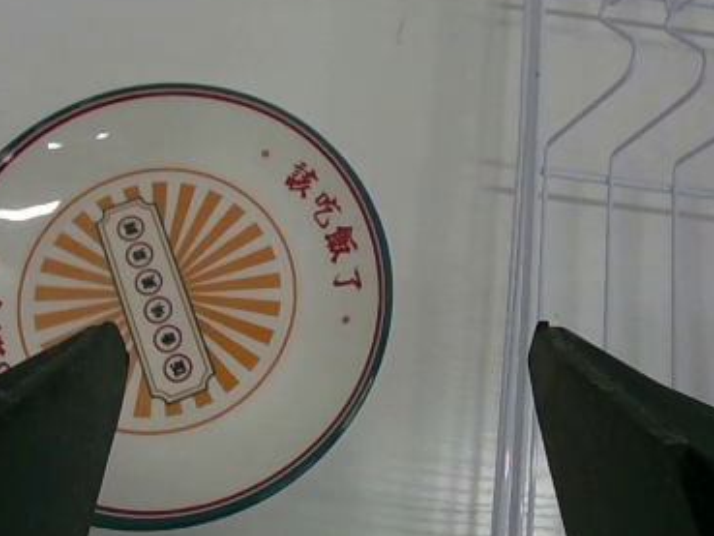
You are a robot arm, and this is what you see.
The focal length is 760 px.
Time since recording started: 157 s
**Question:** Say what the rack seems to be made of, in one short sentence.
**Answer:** It seems to be made of metal wire with a white coating.

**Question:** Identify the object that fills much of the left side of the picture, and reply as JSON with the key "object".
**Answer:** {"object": "plate"}

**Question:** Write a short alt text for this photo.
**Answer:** A round plate with a sunburst design and Chinese characters sits on a pale surface beside a white wire rack, with dark gripper fingers at the lower edges.

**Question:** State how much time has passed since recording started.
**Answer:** 157 seconds

**Question:** For this image, is the camera closer to the orange sunburst plate seen at x=157, y=302 or not, when compared with pixel x=643, y=473? (yes/no)
**Answer:** No

